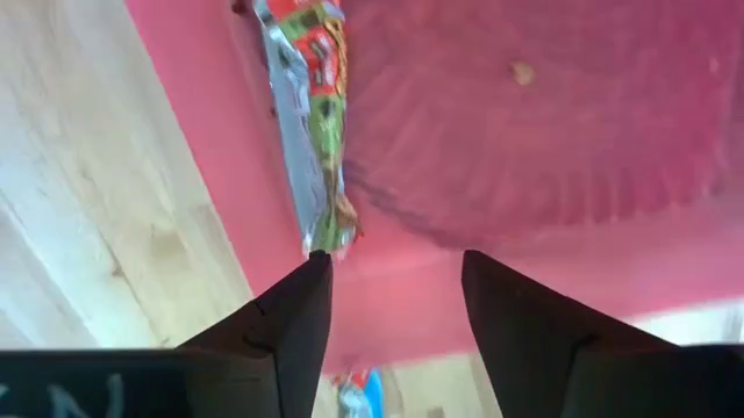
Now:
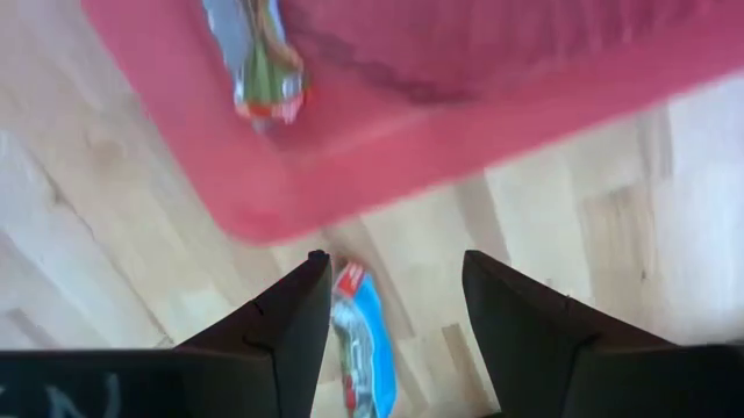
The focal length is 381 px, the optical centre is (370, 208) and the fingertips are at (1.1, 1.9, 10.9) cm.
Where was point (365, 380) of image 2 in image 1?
out of view
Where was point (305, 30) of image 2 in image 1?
[360, 182]
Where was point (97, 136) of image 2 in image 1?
[163, 230]
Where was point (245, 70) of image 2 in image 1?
[316, 226]
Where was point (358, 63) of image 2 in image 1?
[400, 211]
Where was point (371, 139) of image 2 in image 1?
[399, 267]
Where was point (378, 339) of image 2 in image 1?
[375, 416]
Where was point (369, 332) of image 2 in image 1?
[369, 413]
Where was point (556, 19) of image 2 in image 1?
[560, 201]
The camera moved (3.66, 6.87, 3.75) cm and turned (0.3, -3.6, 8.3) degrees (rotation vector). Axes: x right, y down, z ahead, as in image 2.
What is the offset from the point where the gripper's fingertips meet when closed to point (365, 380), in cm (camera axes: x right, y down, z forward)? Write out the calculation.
Same point in image 1: out of view, so can't triangulate
Depth ≈ 24.7 cm
Right of the camera = (x − centre x) × depth / focal length = (365 − 370) × 24.7 / 381 = -0.3 cm
Down from the camera = (y − centre y) × depth / focal length = (380 − 208) × 24.7 / 381 = 11.2 cm
Offset = (right, down, depth) − fingertips = (-0.3, 11.2, 24.7) − (1.1, 1.9, 10.9) = (-1.4, 9.3, 13.8) cm
Is that point where the fingertips would close? no
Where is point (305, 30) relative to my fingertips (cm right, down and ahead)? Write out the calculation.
Same point in image 1: (360, 182)
Lens distortion: small
With the camera's turn undone = (360, 182) rotated by (-0.3, 3.6, -8.3) degrees = (380, 184)
Parallax in y = 184 − 30 = 154 px
Pixels from centre = 184 − 208 = -24 px
Depth = (focal length × move down − pixels from centre × move ahead) / parallax = (381 × 6.87 − (-24) × 3.75) / 154 = (2617.47 − (-90)) / 154 = 2707.47 / 154 = 17.6 cm
Right of the camera = (x − centre x) × depth / focal length = (305 − 370) × 17.6 / 381 = -3.0 cm
Down from the camera = (y − centre y) × depth / focal length = (30 − 208) × 17.6 / 381 = -8.2 cm
Offset = (right, down, depth) − fingertips = (-3.0, -8.2, 17.6) − (1.1, 1.9, 10.9) = (-4.1, -10.1, 6.7) cm
Is that point where the fingertips would close? no
